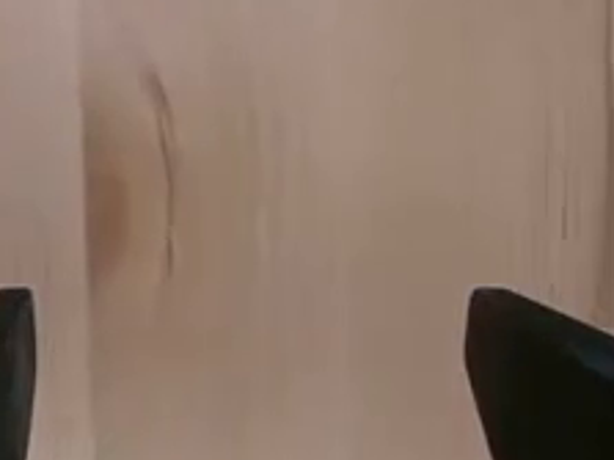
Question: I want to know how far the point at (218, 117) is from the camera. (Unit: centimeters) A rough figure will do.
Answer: 15 cm

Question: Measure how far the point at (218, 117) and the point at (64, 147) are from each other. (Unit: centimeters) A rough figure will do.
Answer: 3 cm

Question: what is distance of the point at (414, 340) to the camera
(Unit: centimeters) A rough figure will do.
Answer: 16 cm

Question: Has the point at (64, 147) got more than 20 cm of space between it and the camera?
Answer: no

